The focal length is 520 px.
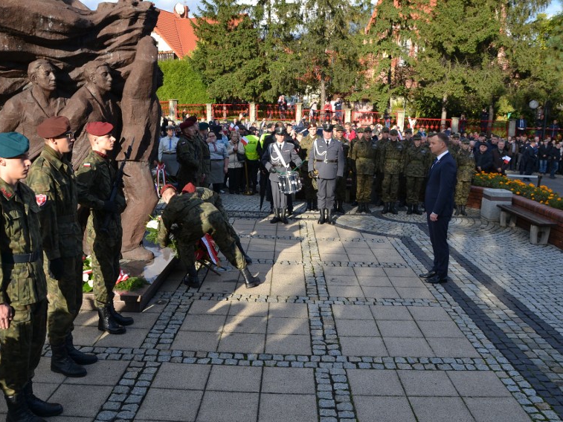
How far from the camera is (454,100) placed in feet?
96.7

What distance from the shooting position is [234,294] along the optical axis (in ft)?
20.4

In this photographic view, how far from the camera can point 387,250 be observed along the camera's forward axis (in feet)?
27.6

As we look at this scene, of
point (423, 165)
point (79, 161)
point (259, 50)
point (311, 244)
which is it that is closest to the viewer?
point (79, 161)

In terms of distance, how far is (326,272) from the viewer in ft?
23.4

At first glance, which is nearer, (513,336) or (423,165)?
(513,336)

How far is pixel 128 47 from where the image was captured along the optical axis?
663 cm

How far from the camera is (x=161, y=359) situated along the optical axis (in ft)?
15.0

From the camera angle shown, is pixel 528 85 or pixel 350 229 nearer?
pixel 350 229

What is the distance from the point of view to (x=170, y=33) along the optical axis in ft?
149

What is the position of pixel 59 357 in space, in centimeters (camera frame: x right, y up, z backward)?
(-182, -121, -425)

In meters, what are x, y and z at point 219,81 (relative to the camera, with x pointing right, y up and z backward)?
(-3.91, 8.22, -32.71)

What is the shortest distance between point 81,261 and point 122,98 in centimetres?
308

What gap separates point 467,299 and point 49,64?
5.72m

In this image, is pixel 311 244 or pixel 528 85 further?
pixel 528 85

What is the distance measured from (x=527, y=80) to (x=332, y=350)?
27.8m

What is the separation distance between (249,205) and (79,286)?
25.9 ft

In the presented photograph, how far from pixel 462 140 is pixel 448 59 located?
62.7 feet

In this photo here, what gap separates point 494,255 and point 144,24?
6.36m

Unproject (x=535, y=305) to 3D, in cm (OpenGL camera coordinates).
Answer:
(304, -114, -617)

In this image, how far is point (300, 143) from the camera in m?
12.2

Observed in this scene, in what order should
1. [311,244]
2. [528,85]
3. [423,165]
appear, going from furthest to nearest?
[528,85] → [423,165] → [311,244]

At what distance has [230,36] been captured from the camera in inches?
1289
